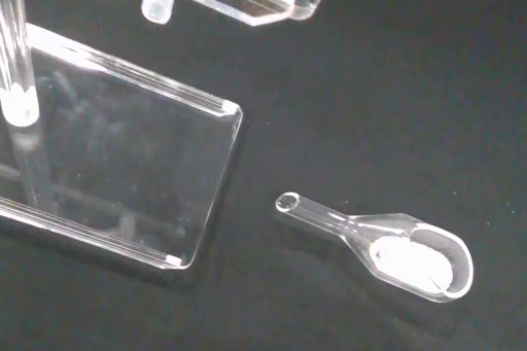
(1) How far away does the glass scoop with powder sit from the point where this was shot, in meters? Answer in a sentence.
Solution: The depth is 0.325 m.
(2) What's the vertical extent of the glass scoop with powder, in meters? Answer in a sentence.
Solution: I'd say 0.027 m.
